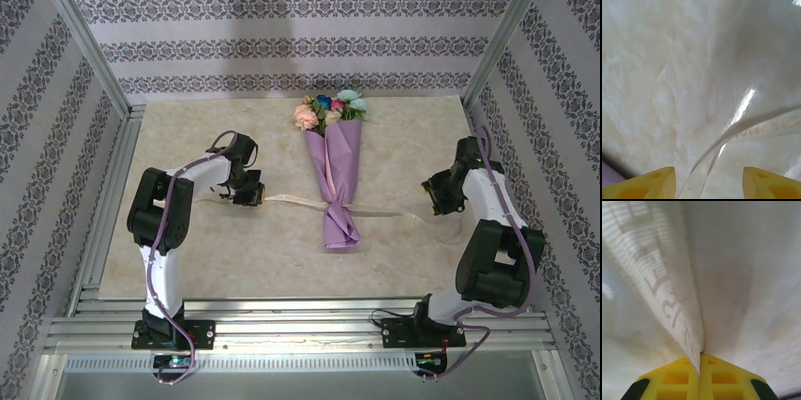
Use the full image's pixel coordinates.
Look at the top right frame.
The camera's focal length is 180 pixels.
The ribbon at column 704, row 168 appears at a camera distance of 21.3 cm.
Seen from the wrist camera, the ribbon at column 704, row 168 is offset from the fingertips by 0.5 cm left.
